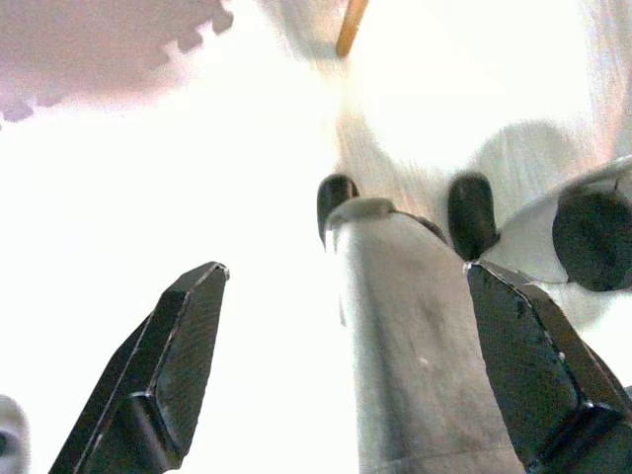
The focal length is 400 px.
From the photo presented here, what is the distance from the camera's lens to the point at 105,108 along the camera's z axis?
0.599 m

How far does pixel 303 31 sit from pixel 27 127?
1.444 feet

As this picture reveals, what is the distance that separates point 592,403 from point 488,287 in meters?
0.039

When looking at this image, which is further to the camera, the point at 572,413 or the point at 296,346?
the point at 296,346

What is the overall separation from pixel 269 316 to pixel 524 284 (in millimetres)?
588

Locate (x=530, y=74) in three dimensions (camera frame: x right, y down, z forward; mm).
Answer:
(333, -255, 630)

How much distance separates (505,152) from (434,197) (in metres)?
0.134

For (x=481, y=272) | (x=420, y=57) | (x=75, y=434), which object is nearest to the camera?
(x=75, y=434)

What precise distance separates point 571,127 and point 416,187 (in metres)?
0.272

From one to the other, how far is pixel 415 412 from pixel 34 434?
79.5cm

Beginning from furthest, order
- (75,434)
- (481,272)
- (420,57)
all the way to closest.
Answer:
(420,57) > (481,272) > (75,434)

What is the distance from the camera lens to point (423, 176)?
632 millimetres

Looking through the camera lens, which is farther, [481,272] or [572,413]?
[481,272]

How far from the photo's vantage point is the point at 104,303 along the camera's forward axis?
640 millimetres

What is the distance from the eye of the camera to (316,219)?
63.0 centimetres

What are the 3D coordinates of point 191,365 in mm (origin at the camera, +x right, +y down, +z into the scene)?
(-27, 27, 83)

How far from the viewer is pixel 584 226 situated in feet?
0.939

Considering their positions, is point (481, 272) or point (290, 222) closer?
point (481, 272)

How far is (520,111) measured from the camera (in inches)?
24.98

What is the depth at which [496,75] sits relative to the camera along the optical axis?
626 mm

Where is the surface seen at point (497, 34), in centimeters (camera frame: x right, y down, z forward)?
(27.5, -31.4, 62.0)

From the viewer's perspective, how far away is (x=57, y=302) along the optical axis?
0.638 m

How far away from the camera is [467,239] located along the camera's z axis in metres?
0.578
